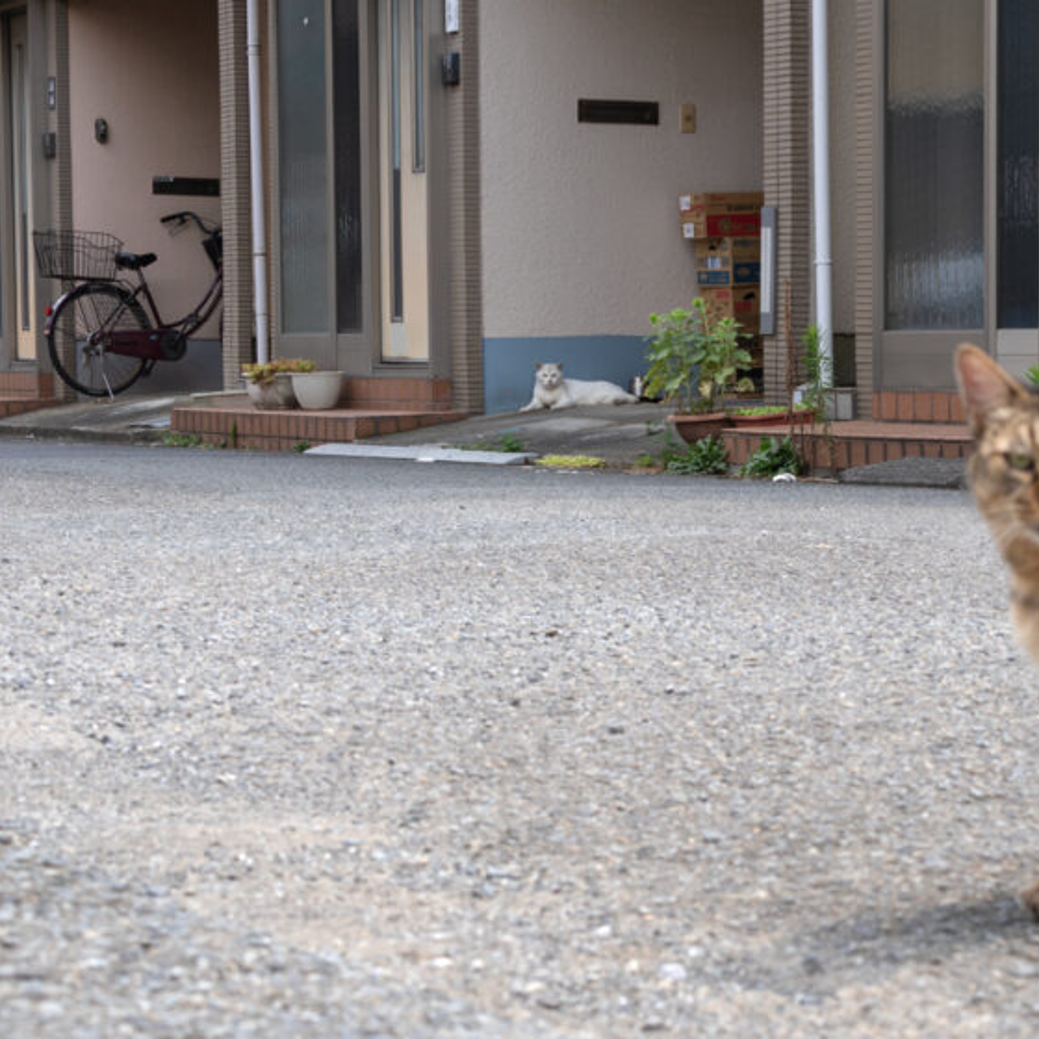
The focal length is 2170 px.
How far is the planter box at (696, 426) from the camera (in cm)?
1343.0
